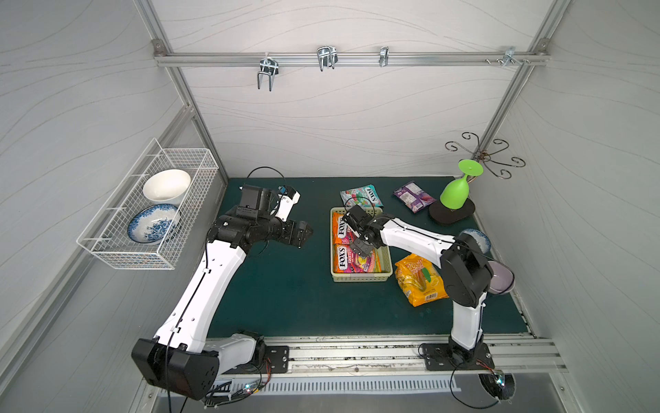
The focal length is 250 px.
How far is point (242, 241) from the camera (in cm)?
48.5
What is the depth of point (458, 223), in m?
1.08
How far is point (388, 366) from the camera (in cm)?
74.1
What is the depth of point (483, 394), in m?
0.70
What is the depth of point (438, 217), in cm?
109.1
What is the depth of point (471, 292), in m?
0.50
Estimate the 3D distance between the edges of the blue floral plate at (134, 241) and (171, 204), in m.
0.12
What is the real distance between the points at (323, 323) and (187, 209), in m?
0.54
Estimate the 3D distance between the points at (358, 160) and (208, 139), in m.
0.67
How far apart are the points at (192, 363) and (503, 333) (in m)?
0.87
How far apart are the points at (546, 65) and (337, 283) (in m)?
1.00
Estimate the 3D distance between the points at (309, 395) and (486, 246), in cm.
79.3
